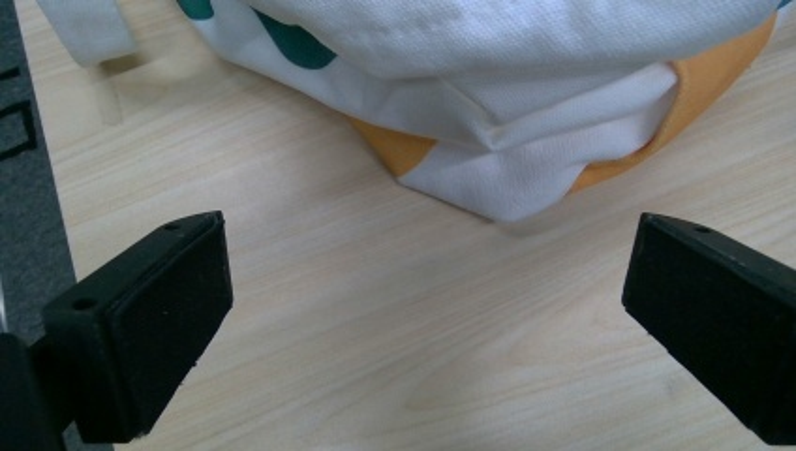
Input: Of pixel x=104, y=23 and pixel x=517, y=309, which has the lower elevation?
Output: pixel x=517, y=309
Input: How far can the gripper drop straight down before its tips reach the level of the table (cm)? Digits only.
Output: 5.7
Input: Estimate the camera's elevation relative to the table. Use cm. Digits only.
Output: 16.7
